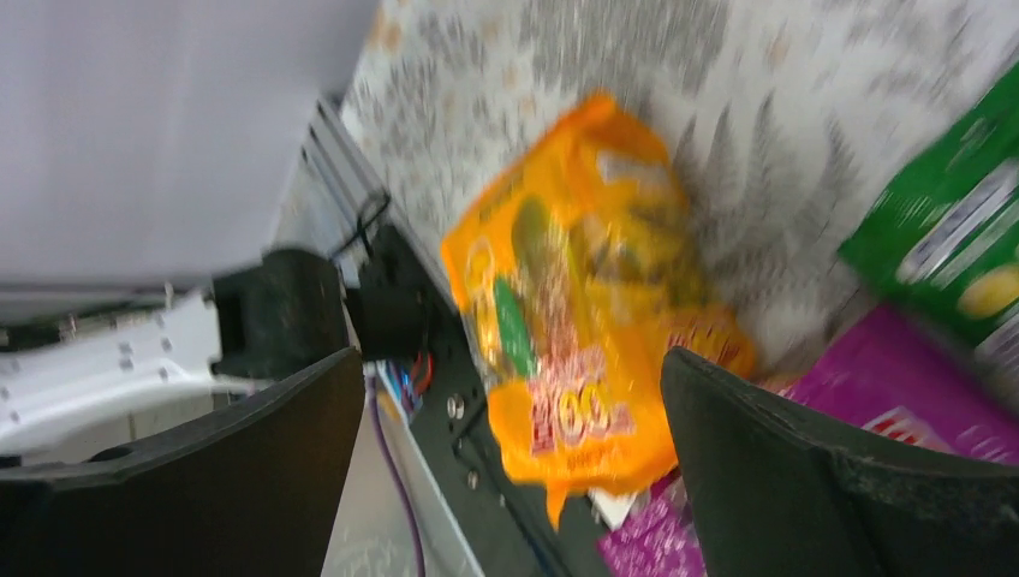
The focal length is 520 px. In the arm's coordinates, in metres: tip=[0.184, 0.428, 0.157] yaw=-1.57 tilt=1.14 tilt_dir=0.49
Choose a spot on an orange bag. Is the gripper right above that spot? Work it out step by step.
Orange bag: pixel (582, 293)
Spot straight below the gripper: (730, 343)
Offset right in the picture ≈ -0.035 m
Offset up in the picture ≈ 0.023 m
Picture right, in the arm's axes = (cos(yaw), sin(yaw)) = (cos(-1.57), sin(-1.57)) = (0.001, -1.000)
Picture up, in the arm's axes = (-sin(yaw), cos(yaw)) = (1.000, 0.001)
Move = offset right × picture right + offset up × picture up = -0.035 × (0.001, -1.000) + 0.023 × (1.000, 0.001) = (0.023, 0.035) m
Target = tip + move = (0.184, 0.428) + (0.023, 0.035) = (0.207, 0.463) m
Length of the move = √(0.023² + 0.035²) = 0.042 m
Lined up (within 0.02 m)? 0.042 ≥ 0.02, so no
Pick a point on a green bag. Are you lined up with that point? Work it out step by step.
Green bag: pixel (931, 247)
Spot straight below the gripper: (730, 343)
Offset right in the picture ≈ 0.081 m
Offset up in the picture ≈ 0.037 m
Picture right, in the arm's axes = (cos(yaw), sin(yaw)) = (cos(-1.57), sin(-1.57)) = (0.001, -1.000)
Picture up, in the arm's axes = (-sin(yaw), cos(yaw)) = (1.000, 0.001)
Move = offset right × picture right + offset up × picture up = 0.081 × (0.001, -1.000) + 0.037 × (1.000, 0.001) = (0.037, -0.081) m
Target = tip + move = (0.184, 0.428) + (0.037, -0.081) = (0.221, 0.347) m
Length of the move = √(0.037² + (-0.081)²) = 0.089 m
Lined up (within 0.02 m)? 0.089 ≥ 0.02, so no
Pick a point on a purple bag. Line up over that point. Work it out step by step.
Purple bag: pixel (882, 384)
Spot straight below the gripper: (730, 343)
Offset right in the picture ≈ 0.072 m
Offset up in the picture ≈ -0.009 m
Picture right, in the arm's axes = (cos(yaw), sin(yaw)) = (cos(-1.57), sin(-1.57)) = (0.001, -1.000)
Picture up, in the arm's axes = (-sin(yaw), cos(yaw)) = (1.000, 0.001)
Move = offset right × picture right + offset up × picture up = 0.072 × (0.001, -1.000) + (-0.009) × (1.000, 0.001) = (-0.009, -0.072) m
Target = tip + move = (0.184, 0.428) + (-0.009, -0.072) = (0.175, 0.356) m
Length of the move = √((-0.009)² + (-0.072)²) = 0.073 m
Lined up to begin with (within 0.02 m)? 0.073 ≥ 0.02, so no
